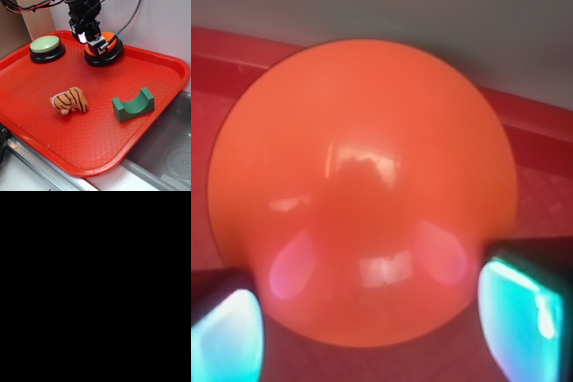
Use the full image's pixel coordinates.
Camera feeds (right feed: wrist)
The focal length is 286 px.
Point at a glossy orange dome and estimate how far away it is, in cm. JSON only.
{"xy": [361, 187], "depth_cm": 6.0}
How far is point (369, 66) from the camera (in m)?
0.062
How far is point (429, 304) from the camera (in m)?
0.060
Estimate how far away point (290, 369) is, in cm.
9.4
